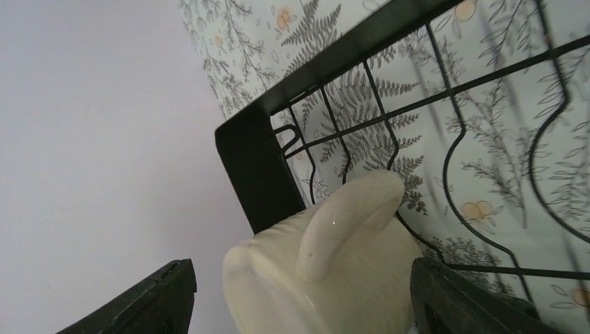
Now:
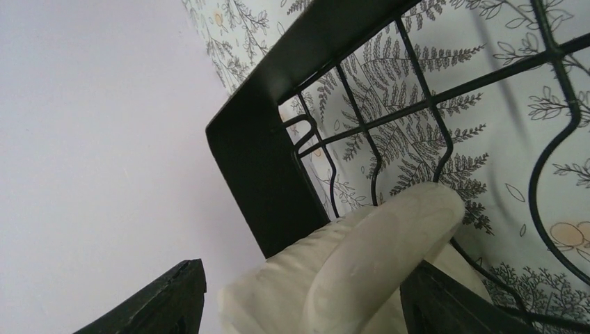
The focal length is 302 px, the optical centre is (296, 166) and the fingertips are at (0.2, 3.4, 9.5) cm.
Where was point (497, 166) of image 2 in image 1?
[429, 165]
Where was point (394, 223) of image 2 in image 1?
[357, 190]
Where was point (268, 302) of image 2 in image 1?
[272, 249]
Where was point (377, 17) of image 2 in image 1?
[352, 59]
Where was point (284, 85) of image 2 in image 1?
[278, 100]
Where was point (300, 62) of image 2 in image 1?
[294, 85]
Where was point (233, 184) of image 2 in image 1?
[234, 178]
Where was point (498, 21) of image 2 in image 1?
[427, 68]
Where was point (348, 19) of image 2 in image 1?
[334, 61]
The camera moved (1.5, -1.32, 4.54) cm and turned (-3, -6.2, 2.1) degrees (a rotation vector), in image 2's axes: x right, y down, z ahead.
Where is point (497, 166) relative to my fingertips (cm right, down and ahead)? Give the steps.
Same point in image 1: (429, 165)
Lens distortion: small
With the camera's turn undone = (429, 165) rotated by (3, 6.2, -2.1) degrees = (470, 143)
Shift in x = 470 - 497 = -27 px
Pixels from centre = 470 - 296 = 174 px
Depth = (focal length × move right - pixels from centre × move ahead) / shift = (302 × 1.5 - 174 × 4.54) / (-27) = (453 - 789.96) / (-27) = -336.96 / (-27) = 12.5 cm
Right of the camera = (x - centre x) × depth / focal length = (497 - 296) × 12.5 / 302 = 8.3 cm
Down from the camera = (y - centre y) × depth / focal length = (166 - 166) × 12.5 / 302 = 0.0 cm
From the fingertips = (right, down, depth) - fingertips = (8.3, 0.0, 12.5) - (0.2, 3.4, 9.5) = (8.1, -3.4, 3.0) cm
If I closed now, would that point be between the fingertips? no
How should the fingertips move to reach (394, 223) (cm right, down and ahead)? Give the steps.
Same point in image 1: (357, 190)
Lens distortion: small
With the camera's turn undone = (357, 190) rotated by (3, 6.2, -2.1) degrees = (392, 172)
Shift in y = 172 - 223 = -51 px
Pixels from centre = 172 - 166 = 6 px
Depth = (focal length × move down - pixels from centre × move ahead) / shift = (302 × (-1.32) - 6 × 4.54) / (-51) = (-398.64 - 27.24) / (-51) = -425.88 / (-51) = 8.4 cm
Right of the camera = (x - centre x) × depth / focal length = (394 - 296) × 8.4 / 302 = 2.7 cm
Down from the camera = (y - centre y) × depth / focal length = (223 - 166) × 8.4 / 302 = 1.6 cm
From the fingertips = (right, down, depth) - fingertips = (2.7, 1.6, 8.4) - (0.2, 3.4, 9.5) = (2.5, -1.8, -1.1) cm
If I closed now, would that point be between the fingertips? no
